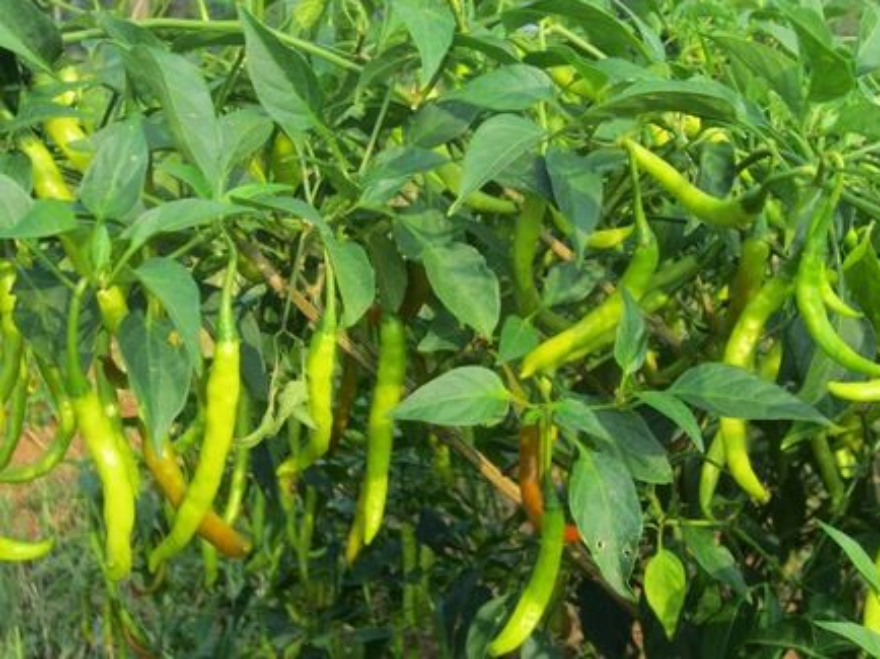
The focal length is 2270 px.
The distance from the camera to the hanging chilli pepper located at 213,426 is one hundred three centimetres.
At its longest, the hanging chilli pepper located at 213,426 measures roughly fifteen centimetres.
